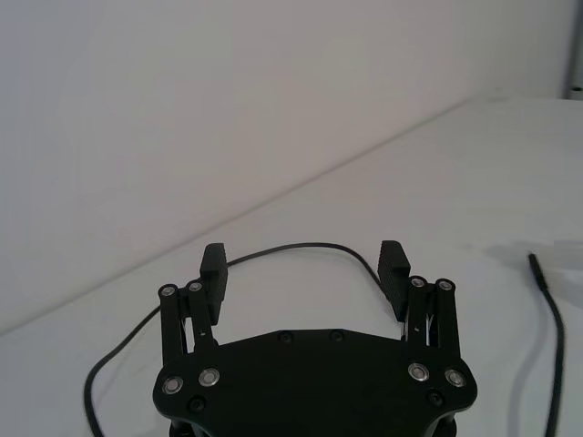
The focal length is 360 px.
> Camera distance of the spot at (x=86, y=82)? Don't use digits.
Thirty-six centimetres.
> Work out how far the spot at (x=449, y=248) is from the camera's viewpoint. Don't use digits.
Thirty-six centimetres.
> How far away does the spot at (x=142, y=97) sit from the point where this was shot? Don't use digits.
Forty centimetres.
